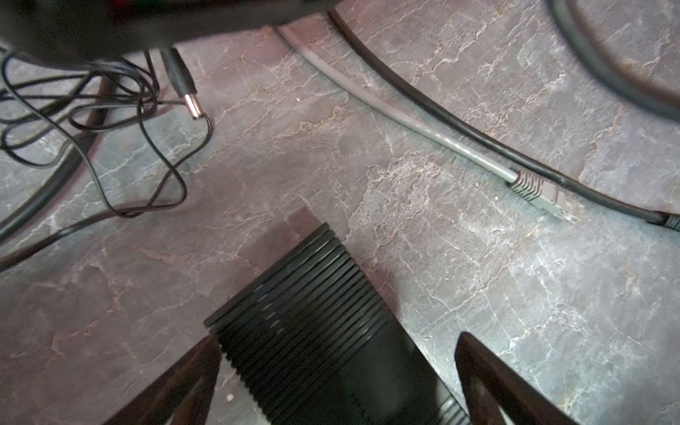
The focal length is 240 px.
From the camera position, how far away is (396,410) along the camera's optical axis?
0.329 feet

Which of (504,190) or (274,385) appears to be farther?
(504,190)

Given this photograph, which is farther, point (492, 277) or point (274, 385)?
point (492, 277)

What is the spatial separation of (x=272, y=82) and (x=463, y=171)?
13.2 cm

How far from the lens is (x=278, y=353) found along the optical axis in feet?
0.331

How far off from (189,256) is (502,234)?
0.183 metres

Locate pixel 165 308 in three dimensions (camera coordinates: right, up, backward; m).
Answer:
(-0.090, -0.047, -0.124)

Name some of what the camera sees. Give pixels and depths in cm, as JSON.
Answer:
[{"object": "black ribbed switch box", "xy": [312, 332], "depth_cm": 10.4}, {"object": "small black barrel plug", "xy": [186, 94], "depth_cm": 10.4}]

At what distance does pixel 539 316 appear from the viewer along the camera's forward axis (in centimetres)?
13.9

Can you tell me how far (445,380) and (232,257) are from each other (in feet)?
0.431

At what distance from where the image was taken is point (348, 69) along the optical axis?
0.520ft

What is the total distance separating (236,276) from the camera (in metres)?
0.130

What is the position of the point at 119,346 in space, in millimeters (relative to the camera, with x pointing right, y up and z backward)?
(-109, -64, -120)

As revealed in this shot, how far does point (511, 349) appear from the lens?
135 mm

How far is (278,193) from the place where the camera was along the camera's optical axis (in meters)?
0.140

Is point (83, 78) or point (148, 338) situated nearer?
point (148, 338)

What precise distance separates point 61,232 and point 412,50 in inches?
9.14

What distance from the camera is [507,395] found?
0.067 m
